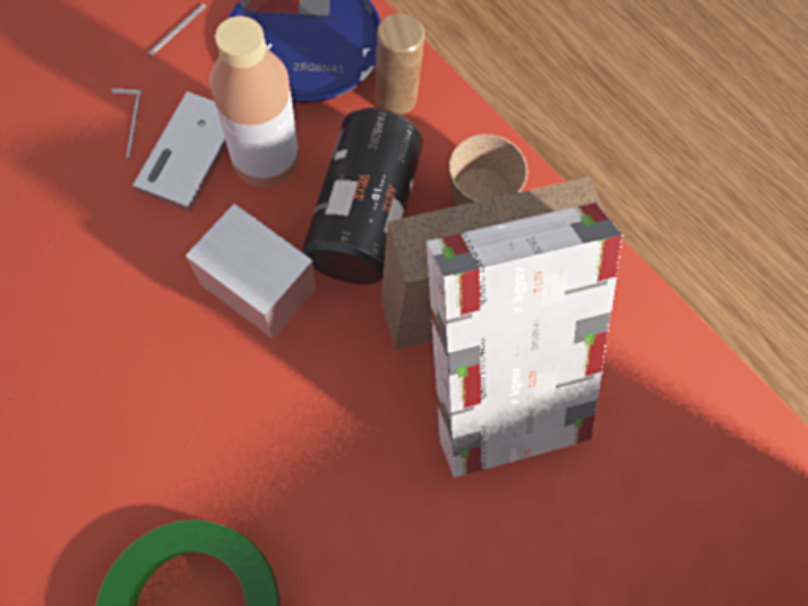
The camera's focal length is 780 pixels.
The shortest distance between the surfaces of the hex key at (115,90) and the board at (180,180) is 2 cm.
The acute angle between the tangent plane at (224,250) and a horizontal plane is 0°.
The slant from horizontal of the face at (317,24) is 0°.
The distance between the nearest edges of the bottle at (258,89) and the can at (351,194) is 3 cm.
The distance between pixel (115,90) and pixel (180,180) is 11 cm.
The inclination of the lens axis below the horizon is 70°.
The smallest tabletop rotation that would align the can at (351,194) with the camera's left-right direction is 76°.
